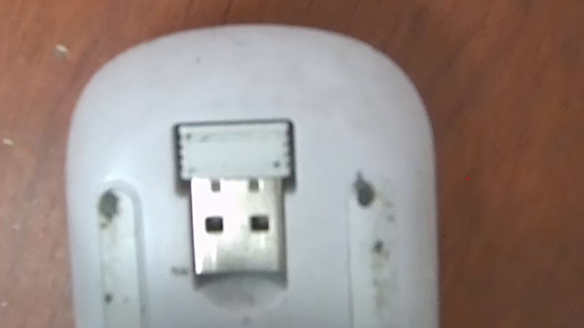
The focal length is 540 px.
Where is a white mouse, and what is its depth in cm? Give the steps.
Pixel: (256, 324)
Opposite edges: (74, 309), (437, 304)
Apparent span = √((437 - 74)² + (309 - 304)²) = 363 px
Physical span ≈ 5.0 cm
Depth = focal length × physical span / apparent span = 540 × 5.0 / 363 = 7.4 cm
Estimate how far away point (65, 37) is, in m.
0.096
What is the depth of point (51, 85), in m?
0.097
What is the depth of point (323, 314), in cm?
7.1
